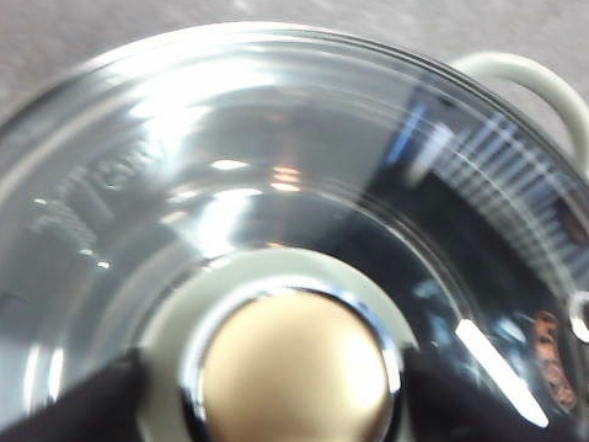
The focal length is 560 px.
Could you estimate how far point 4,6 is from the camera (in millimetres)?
344

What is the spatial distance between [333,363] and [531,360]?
0.111 metres

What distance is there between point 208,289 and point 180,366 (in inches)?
0.72

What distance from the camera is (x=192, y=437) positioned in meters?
0.113

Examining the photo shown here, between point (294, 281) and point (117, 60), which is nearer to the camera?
point (294, 281)

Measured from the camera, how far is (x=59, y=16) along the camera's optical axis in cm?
34.5

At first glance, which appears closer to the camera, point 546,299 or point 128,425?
point 128,425

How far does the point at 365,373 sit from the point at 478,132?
11.0 cm

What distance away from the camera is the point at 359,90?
19.4 centimetres

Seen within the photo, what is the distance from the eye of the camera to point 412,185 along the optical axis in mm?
200

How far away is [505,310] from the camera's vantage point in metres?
0.202

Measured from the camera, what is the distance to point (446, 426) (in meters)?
0.103

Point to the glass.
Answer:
(116, 225)

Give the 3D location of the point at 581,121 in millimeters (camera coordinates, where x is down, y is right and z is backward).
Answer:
(-38, 110, -222)

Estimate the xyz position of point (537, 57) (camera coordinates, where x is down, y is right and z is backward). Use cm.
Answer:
(-10.3, 15.4, -36.8)

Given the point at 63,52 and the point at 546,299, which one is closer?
the point at 546,299

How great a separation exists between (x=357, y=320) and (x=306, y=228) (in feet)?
0.287

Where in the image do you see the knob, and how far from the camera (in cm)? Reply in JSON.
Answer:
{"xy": [294, 392], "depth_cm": 11.3}

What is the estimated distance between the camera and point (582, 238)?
0.184 metres
